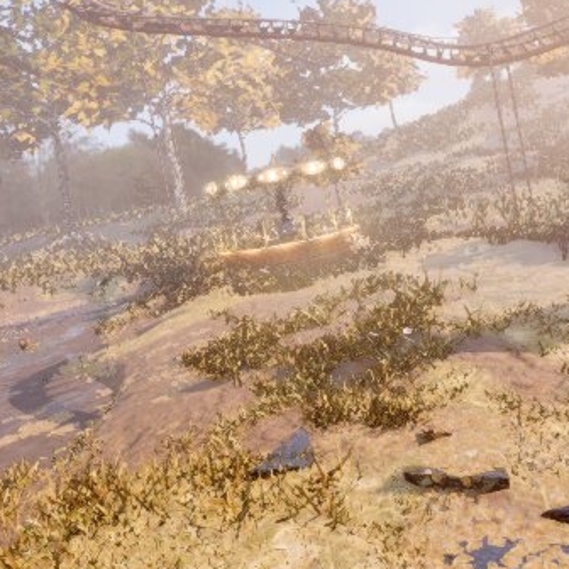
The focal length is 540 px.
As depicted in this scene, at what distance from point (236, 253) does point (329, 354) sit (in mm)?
17138

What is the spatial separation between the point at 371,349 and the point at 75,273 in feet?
103

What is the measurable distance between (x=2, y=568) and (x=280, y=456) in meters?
3.48

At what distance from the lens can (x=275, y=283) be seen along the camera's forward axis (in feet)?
75.1

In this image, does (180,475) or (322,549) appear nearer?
(322,549)

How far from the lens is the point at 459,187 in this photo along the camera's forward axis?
4011 centimetres

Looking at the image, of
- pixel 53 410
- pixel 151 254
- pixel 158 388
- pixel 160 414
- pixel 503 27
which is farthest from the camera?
pixel 503 27

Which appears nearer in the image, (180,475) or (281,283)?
(180,475)

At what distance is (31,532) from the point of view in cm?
748

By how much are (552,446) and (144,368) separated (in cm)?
1059

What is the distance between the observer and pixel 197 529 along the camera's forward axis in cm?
675

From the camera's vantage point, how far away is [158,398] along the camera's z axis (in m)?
12.0

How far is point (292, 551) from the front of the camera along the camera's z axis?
6097 millimetres

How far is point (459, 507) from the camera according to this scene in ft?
21.2

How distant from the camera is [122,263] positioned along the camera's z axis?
3695 cm

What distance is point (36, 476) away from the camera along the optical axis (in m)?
10.7

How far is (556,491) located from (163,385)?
863 centimetres

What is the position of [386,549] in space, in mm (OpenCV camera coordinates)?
(1070, 2660, 5970)

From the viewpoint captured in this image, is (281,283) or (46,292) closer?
(281,283)

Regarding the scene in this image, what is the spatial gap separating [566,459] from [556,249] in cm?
1463

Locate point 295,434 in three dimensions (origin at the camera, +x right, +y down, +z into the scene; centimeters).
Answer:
(19, 225, 885)

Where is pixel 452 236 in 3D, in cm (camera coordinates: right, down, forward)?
(902, -270, 2842)

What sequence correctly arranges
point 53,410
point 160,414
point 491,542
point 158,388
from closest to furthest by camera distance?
point 491,542 → point 160,414 → point 158,388 → point 53,410
